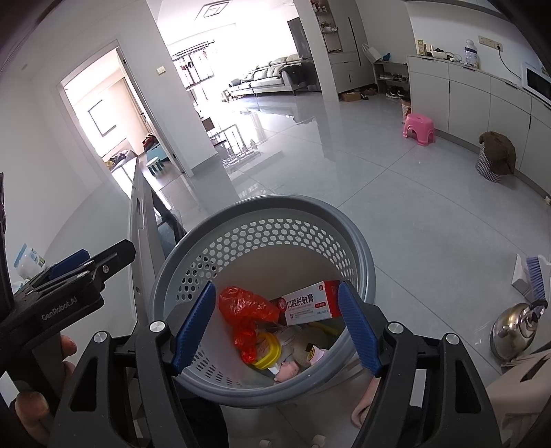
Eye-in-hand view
Prompt: What is the distance between the camera and point (407, 285)?
Response: ~82 cm

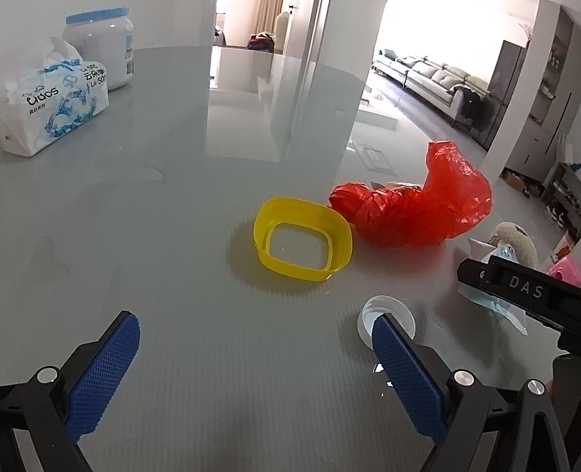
Prompt: What is the distance between the camera and point (28, 326)?
Response: ~12 cm

